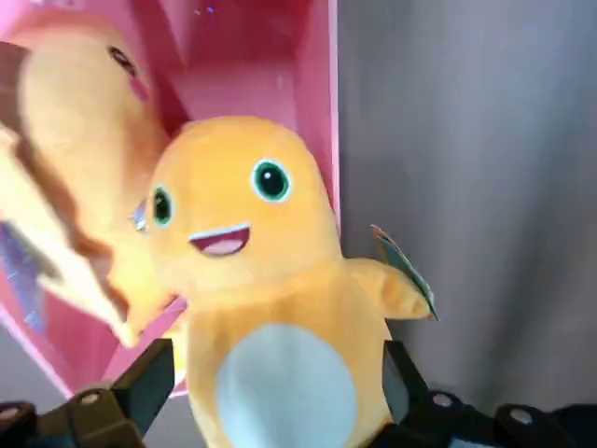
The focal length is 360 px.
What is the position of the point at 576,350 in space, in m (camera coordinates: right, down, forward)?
(0.477, 0.209, 0.619)

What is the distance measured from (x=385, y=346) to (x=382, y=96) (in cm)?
24.0

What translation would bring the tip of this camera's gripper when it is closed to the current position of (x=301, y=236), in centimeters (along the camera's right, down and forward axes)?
(0.9, -4.7, 3.7)

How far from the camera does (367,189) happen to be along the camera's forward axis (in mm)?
360

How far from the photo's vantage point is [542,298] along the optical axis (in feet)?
1.692

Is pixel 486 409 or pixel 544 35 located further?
pixel 486 409

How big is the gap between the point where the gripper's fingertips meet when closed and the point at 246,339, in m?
0.049

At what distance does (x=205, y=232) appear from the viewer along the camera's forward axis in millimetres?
180

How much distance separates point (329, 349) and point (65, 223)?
6.11 inches

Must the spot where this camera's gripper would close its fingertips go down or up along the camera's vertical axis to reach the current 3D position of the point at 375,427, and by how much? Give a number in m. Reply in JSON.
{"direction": "down", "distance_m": 0.070}

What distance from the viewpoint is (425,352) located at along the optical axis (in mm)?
536

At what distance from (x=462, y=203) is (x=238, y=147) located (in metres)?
0.294

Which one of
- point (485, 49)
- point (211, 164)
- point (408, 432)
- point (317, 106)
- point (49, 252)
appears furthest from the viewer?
point (485, 49)

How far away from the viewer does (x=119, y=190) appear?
194 mm

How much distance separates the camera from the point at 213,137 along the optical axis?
0.606 feet

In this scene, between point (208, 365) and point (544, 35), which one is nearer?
point (208, 365)

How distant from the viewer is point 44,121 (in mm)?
162

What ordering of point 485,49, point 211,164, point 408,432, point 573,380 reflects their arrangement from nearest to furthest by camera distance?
point 408,432
point 211,164
point 485,49
point 573,380

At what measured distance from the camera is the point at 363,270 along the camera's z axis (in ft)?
0.787

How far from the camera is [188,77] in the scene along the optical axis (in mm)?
275

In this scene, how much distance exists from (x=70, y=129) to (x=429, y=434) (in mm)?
187

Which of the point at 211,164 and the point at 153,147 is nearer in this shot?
the point at 211,164

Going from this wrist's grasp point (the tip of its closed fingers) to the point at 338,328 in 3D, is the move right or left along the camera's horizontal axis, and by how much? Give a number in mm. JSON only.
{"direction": "right", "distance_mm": 30}

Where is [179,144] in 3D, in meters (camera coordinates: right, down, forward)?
(-0.064, -0.045, 0.190)

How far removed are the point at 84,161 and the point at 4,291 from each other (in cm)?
14.2

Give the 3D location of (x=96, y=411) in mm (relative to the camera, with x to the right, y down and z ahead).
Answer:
(-52, 47, 92)

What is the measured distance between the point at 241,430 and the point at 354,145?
24.5 centimetres
